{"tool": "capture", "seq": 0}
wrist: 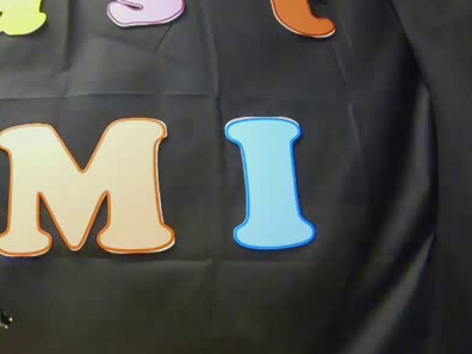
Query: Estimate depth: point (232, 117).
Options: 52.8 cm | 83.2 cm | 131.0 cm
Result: 83.2 cm
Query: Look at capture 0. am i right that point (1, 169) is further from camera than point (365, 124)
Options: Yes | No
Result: No
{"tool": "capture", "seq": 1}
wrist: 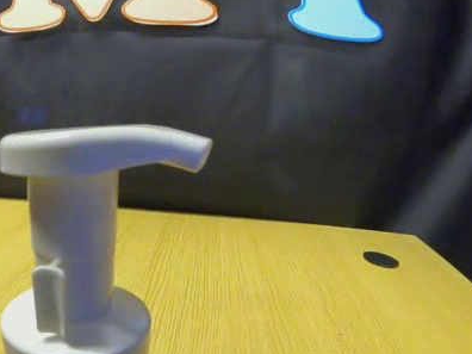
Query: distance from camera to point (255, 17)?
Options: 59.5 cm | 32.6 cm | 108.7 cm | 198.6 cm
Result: 59.5 cm
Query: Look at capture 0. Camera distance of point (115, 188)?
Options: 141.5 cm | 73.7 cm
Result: 73.7 cm
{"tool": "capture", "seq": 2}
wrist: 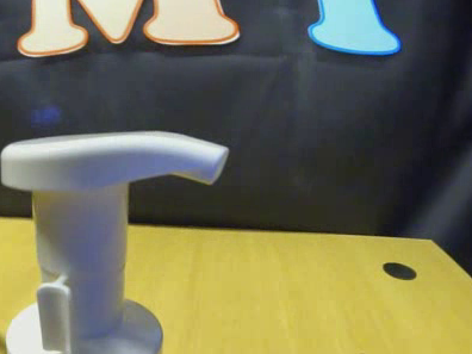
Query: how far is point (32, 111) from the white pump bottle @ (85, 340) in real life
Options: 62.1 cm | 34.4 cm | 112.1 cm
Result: 62.1 cm
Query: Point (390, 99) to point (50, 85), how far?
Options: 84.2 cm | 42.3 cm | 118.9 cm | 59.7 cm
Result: 59.7 cm
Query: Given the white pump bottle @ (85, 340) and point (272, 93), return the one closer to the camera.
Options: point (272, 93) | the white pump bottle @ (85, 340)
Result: the white pump bottle @ (85, 340)
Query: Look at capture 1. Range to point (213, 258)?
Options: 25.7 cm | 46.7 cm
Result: 46.7 cm
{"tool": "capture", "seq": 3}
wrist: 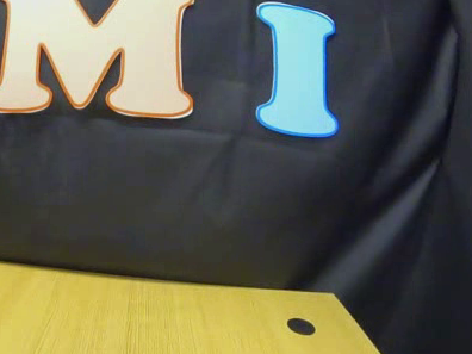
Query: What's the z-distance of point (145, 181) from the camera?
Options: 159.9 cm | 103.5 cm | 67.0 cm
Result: 67.0 cm
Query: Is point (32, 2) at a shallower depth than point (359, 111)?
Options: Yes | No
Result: Yes
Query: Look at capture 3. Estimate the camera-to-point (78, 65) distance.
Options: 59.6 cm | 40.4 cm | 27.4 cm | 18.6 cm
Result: 59.6 cm
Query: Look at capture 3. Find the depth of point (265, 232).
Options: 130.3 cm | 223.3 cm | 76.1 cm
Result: 76.1 cm
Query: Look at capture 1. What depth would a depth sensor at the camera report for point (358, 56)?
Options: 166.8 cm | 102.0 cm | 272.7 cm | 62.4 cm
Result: 62.4 cm
